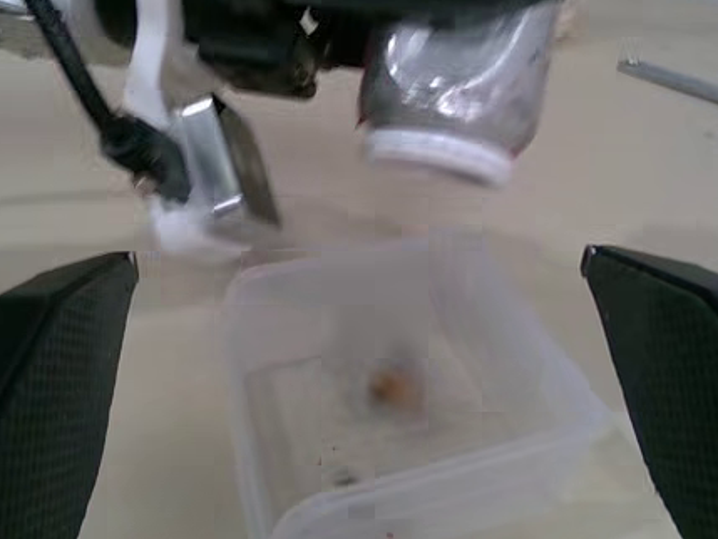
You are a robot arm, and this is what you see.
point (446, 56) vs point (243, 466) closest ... Point (446, 56).
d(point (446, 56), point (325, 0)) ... 0.033 m.
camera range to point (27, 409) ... 0.064 m.
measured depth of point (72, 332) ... 0.075 m.
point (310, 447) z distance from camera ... 0.228 m.
